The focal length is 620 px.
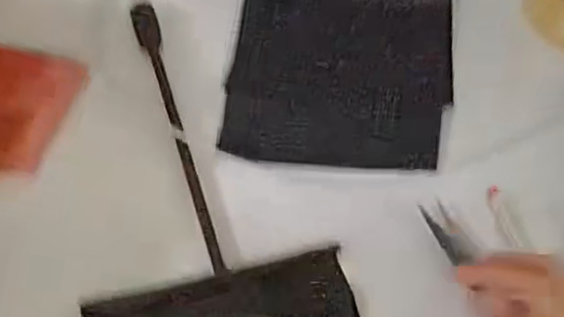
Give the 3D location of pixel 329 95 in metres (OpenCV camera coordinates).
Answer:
(0.042, -0.055, 0.548)

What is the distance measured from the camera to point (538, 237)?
18.51 inches

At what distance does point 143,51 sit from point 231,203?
177 mm

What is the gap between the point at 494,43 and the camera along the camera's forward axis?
0.598 meters

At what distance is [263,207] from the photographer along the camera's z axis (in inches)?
19.09

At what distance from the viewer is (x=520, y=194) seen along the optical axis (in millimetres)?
500

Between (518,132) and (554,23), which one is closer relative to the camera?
(518,132)

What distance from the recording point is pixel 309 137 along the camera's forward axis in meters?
0.526

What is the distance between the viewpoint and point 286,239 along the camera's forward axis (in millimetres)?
469

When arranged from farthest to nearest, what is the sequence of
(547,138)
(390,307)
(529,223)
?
1. (547,138)
2. (529,223)
3. (390,307)

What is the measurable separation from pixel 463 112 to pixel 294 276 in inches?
8.93

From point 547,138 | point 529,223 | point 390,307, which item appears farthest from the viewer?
point 547,138

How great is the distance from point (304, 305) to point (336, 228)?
0.066 metres

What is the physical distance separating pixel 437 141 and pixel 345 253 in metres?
0.133

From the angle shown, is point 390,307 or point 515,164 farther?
point 515,164

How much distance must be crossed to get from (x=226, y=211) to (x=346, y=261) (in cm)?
10.0

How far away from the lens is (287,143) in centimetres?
52.1

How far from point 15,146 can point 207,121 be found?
0.155 metres

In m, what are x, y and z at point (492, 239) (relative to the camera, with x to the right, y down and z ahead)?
(0.160, 0.062, 0.463)

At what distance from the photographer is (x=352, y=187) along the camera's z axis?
0.496 metres

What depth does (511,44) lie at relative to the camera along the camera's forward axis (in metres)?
0.598

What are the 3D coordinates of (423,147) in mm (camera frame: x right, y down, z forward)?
(119, -9, 519)
